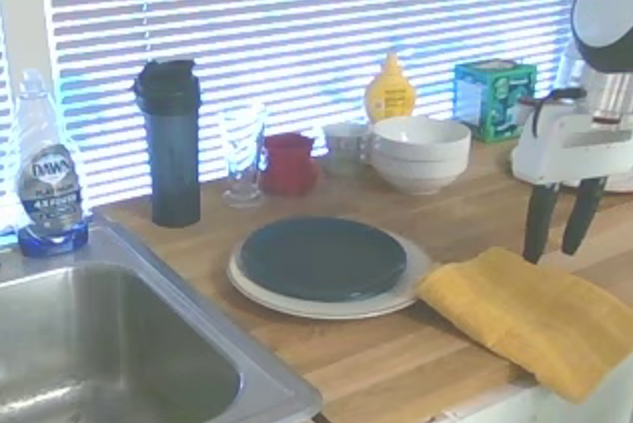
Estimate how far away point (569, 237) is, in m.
0.935
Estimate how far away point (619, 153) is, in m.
0.889
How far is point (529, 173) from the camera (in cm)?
81.4
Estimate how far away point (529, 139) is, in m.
0.812
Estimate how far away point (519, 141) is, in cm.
82.1
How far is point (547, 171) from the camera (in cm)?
81.7
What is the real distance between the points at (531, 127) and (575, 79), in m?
0.076
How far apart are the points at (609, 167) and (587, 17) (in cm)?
24.6
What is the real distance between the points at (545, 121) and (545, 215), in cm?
11.2
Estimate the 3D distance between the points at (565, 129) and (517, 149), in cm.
5.0
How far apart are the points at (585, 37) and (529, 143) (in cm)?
13.4
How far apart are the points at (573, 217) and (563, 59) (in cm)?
19.5
